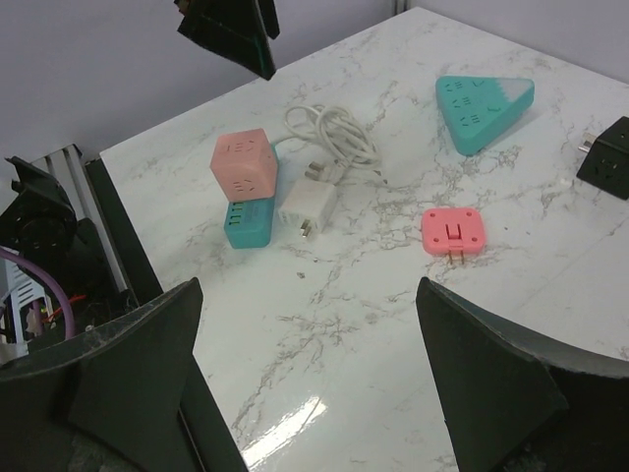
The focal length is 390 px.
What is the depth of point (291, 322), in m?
0.40
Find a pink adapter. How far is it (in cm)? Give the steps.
Pixel: (243, 164)
Edges: (238, 132), (249, 200)
Apparent size = √((249 − 238)² + (200 − 132)²) = 69 px
Physical size ≈ 8.1 cm
Distance from the camera = focal length × physical size / apparent size = 390 × 8.1 / 69 = 45.8 cm
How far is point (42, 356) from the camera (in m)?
0.08
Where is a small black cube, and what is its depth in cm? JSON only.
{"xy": [603, 169], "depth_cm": 43.0}
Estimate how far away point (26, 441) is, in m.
0.06
